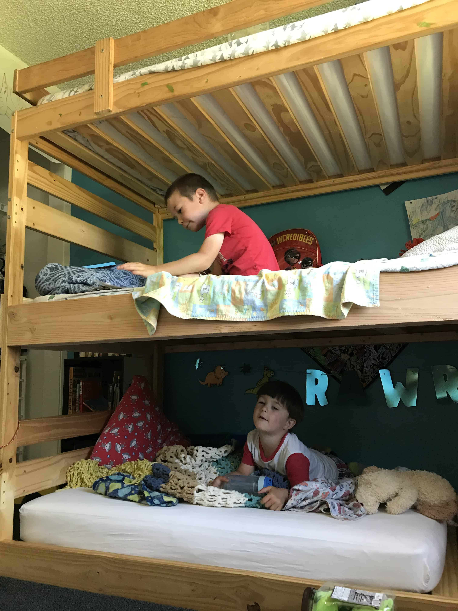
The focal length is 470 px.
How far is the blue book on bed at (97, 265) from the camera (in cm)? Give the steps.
Endpoints: (85, 268), (115, 263)
Actual size ~ 10.9 cm
Apparent size = sqrt((115 - 85)**2 + (268 - 263)**2) = 30 px
Distance = focal length * actual size / apparent size = 470 * 10.9 / 30 = 170.8 cm
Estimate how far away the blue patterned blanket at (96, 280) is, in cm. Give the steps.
Endpoints: (34, 284), (145, 278)
Actual size ~ 36.0 cm
Apparent size = sqrt((145 - 34)**2 + (284 - 278)**2) = 111 px
Distance = focal length * actual size / apparent size = 470 * 36.0 / 111 = 152.4 cm
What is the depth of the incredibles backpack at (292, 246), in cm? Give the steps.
Endpoints: (272, 248), (320, 248)
Actual size ~ 20.6 cm
Apparent size = 320 - 272 = 48 px
Distance = focal length * actual size / apparent size = 470 * 20.6 / 48 = 201.7 cm
